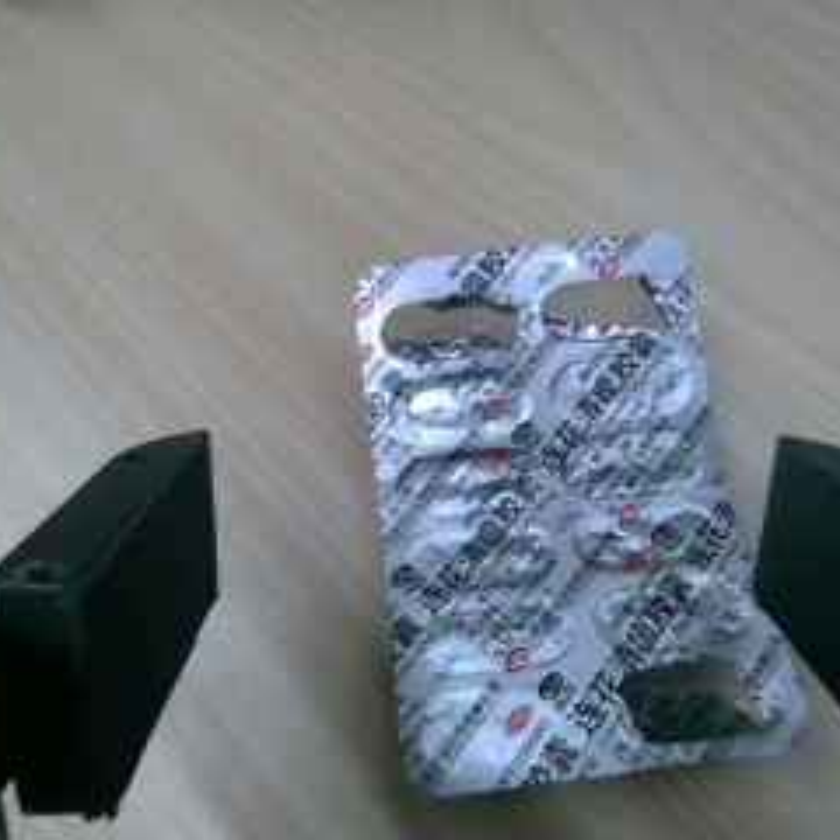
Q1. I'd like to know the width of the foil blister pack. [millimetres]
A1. 57mm

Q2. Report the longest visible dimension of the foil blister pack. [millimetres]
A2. 83mm

